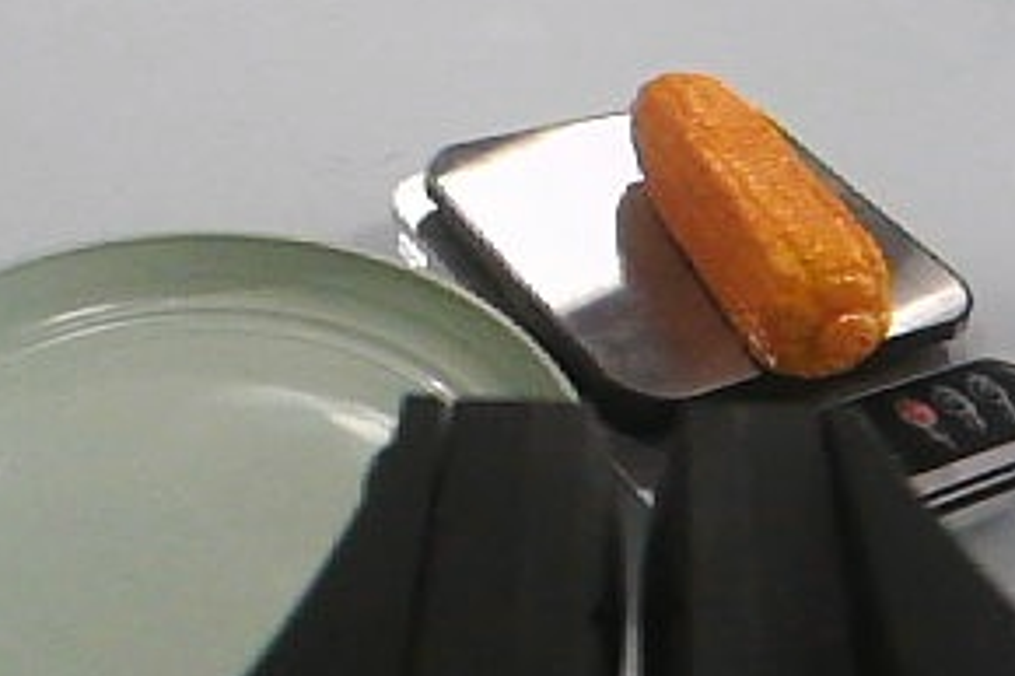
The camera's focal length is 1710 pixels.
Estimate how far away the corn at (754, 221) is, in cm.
51.0
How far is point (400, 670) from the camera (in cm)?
8.2
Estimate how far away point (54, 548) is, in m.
0.424
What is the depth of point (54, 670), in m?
0.391
